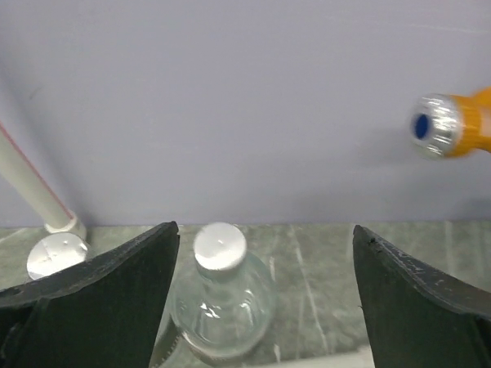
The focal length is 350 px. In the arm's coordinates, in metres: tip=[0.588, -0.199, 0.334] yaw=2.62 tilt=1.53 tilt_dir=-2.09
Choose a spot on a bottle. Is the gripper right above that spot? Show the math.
Bottle: pixel (223, 289)
Spot straight below the gripper: (241, 345)
Offset right in the image: about -0.017 m
Offset up in the image: about 0.014 m
Image right, in the arm's axes = (cos(yaw), sin(yaw)) = (cos(2.62), sin(2.62)) = (-0.867, 0.498)
Image up, in the arm's axes = (-sin(yaw), cos(yaw)) = (-0.498, -0.867)
Move = offset right * image right + offset up * image up = -0.017 * (-0.867, 0.498) + 0.014 * (-0.498, -0.867) = (0.008, -0.021) m
New position = tip + move = (0.588, -0.199) + (0.008, -0.021) = (0.596, -0.220) m
Length of the move = sqrt(0.008^2 + (-0.021)^2) = 0.022 m
Lined up (within 0.02 m)? 0.022 >= 0.02, so no
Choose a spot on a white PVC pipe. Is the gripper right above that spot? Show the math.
White PVC pipe: pixel (341, 366)
Spot straight below the gripper: (241, 345)
Offset right in the image: about 0.114 m
Offset up in the image: about 0.002 m
Image right, in the arm's axes = (cos(yaw), sin(yaw)) = (cos(2.62), sin(2.62)) = (-0.867, 0.498)
Image up, in the arm's axes = (-sin(yaw), cos(yaw)) = (-0.498, -0.867)
Move = offset right * image right + offset up * image up = 0.114 * (-0.867, 0.498) + 0.002 * (-0.498, -0.867) = (-0.100, 0.055) m
New position = tip + move = (0.588, -0.199) + (-0.100, 0.055) = (0.488, -0.144) m
Length of the move = sqrt((-0.100)^2 + 0.055^2) = 0.114 m
Lined up (within 0.02 m)? 0.114 >= 0.02, so no
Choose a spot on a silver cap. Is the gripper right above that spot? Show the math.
Silver cap: pixel (437, 123)
Spot straight below the gripper: (241, 345)
Offset right in the image: about 0.093 m
Offset up in the image: about 0.073 m
Image right, in the arm's axes = (cos(yaw), sin(yaw)) = (cos(2.62), sin(2.62)) = (-0.867, 0.498)
Image up, in the arm's axes = (-sin(yaw), cos(yaw)) = (-0.498, -0.867)
Move = offset right * image right + offset up * image up = 0.093 * (-0.867, 0.498) + 0.073 * (-0.498, -0.867) = (-0.117, -0.017) m
New position = tip + move = (0.588, -0.199) + (-0.117, -0.017) = (0.471, -0.216) m
Length of the move = sqrt((-0.117)^2 + (-0.017)^2) = 0.118 m
Lined up (within 0.02 m)? 0.118 >= 0.02, so no
